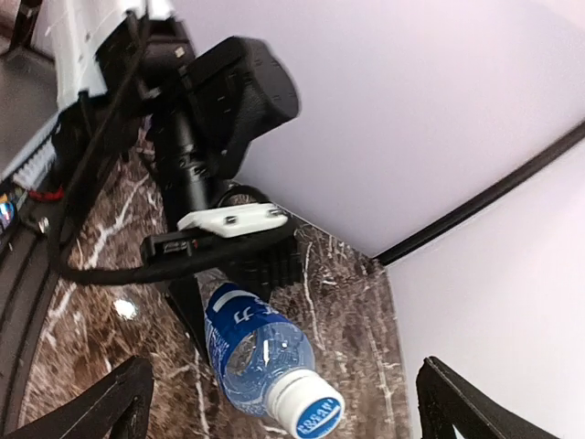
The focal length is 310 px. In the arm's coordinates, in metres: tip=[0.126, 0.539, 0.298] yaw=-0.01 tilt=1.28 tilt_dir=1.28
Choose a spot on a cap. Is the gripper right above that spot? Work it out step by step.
Cap: pixel (306, 409)
Where the gripper would land: (103, 403)
Offset right in the picture: about 0.032 m
Offset up in the picture: about -0.006 m
Picture right, in the arm's axes = (cos(yaw), sin(yaw)) = (cos(-0.01), sin(-0.01)) = (1.000, -0.010)
Picture up, in the arm's axes = (-sin(yaw), cos(yaw)) = (0.010, 1.000)
Move = offset right * picture right + offset up * picture up = 0.032 * (1.000, -0.010) + (-0.006) * (0.010, 1.000) = (0.032, -0.006) m
Target = tip + move = (0.126, 0.539) + (0.032, -0.006) = (0.158, 0.533) m
Distance to move = sqrt(0.032^2 + (-0.006)^2) = 0.033 m
Lined up (within 0.02 m)? 0.033 >= 0.02, so no
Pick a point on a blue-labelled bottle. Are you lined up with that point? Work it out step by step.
Blue-labelled bottle: pixel (244, 340)
Where the gripper would land: (103, 403)
Offset right in the picture: about 0.022 m
Offset up in the picture: about 0.033 m
Picture right, in the arm's axes = (cos(yaw), sin(yaw)) = (cos(-0.01), sin(-0.01)) = (1.000, -0.010)
Picture up, in the arm's axes = (-sin(yaw), cos(yaw)) = (0.010, 1.000)
Move = offset right * picture right + offset up * picture up = 0.022 * (1.000, -0.010) + 0.033 * (0.010, 1.000) = (0.022, 0.033) m
Target = tip + move = (0.126, 0.539) + (0.022, 0.033) = (0.148, 0.572) m
Distance to move = sqrt(0.022^2 + 0.033^2) = 0.040 m
Lined up (within 0.02 m)? 0.040 >= 0.02, so no
